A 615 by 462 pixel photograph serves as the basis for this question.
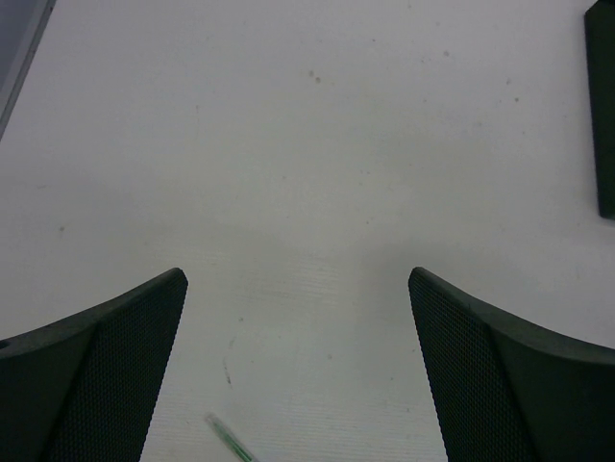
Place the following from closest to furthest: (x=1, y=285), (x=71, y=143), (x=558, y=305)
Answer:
(x=1, y=285) < (x=71, y=143) < (x=558, y=305)

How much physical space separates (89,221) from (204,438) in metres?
0.226

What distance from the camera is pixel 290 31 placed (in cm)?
44.9

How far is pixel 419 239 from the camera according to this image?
40.3 cm

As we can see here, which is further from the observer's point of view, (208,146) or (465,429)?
(208,146)

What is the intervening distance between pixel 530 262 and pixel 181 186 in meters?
0.388

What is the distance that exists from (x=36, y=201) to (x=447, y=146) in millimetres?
436

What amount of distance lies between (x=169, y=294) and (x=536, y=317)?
40.1 centimetres

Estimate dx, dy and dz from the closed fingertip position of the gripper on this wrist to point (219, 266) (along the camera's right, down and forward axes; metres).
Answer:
(-0.083, 0.007, 0.216)

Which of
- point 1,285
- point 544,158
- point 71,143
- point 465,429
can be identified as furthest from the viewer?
point 544,158

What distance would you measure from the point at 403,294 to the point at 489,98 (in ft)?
0.913

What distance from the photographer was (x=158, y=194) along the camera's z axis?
0.373 metres

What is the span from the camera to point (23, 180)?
35.7cm

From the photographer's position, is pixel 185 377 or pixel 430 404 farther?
pixel 430 404

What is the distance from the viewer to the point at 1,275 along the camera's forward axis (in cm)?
33.3

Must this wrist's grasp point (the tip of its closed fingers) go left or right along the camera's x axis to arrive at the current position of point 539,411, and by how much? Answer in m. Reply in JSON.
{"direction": "right", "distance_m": 0.048}

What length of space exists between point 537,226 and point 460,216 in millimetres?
96

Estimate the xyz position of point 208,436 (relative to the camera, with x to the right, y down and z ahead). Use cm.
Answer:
(-9.2, 17.6, 32.4)

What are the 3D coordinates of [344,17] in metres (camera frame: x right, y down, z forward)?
(0.039, -0.271, 0.467)

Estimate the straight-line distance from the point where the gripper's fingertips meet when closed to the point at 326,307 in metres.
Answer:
0.227

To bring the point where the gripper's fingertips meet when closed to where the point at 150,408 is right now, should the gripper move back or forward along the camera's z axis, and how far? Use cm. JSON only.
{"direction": "back", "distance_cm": 2.8}

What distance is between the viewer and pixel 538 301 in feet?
1.330

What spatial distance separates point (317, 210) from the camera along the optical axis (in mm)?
394

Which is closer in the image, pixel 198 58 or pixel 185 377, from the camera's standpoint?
pixel 185 377

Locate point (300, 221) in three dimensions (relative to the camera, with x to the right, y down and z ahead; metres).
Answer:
(-0.014, -0.013, 0.388)

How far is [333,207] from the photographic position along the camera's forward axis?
398 millimetres

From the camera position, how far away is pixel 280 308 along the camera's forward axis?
1.188ft
